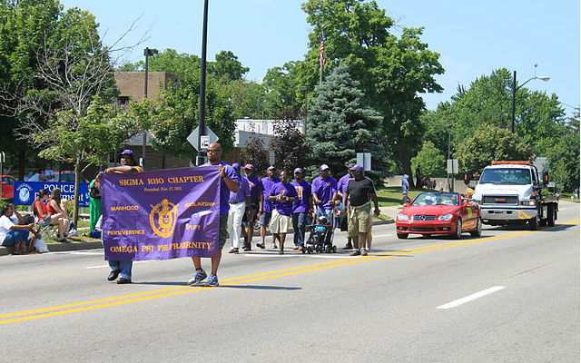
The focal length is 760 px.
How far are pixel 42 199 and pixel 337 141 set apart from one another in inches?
1028

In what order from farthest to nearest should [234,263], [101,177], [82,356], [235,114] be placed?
1. [235,114]
2. [234,263]
3. [101,177]
4. [82,356]

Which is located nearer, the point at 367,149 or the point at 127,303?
the point at 127,303

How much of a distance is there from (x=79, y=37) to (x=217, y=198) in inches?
1075

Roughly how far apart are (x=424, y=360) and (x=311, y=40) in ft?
198

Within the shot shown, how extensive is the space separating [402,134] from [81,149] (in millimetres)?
44465

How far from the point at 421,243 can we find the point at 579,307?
1055cm

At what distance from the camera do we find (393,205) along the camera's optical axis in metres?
48.3

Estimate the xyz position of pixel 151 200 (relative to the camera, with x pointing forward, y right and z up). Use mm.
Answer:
(10820, -1978, -264)

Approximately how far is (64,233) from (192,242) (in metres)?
9.71

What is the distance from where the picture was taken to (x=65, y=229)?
19.1 metres

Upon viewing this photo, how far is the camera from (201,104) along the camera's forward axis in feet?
83.0

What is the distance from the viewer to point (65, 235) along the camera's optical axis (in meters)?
19.2

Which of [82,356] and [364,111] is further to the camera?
[364,111]

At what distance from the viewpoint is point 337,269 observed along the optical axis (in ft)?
43.7

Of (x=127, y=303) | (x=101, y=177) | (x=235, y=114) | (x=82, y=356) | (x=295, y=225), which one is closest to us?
(x=82, y=356)

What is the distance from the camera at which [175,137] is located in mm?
49406

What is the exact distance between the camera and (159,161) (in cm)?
5622

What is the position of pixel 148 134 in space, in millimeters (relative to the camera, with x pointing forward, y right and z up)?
(52969, -9871, 3248)

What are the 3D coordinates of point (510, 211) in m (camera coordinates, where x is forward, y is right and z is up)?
(26.84, 7.75, -1.07)

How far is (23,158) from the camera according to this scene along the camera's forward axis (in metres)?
44.5

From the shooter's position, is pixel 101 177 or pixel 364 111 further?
pixel 364 111

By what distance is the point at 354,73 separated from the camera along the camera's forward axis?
203 feet
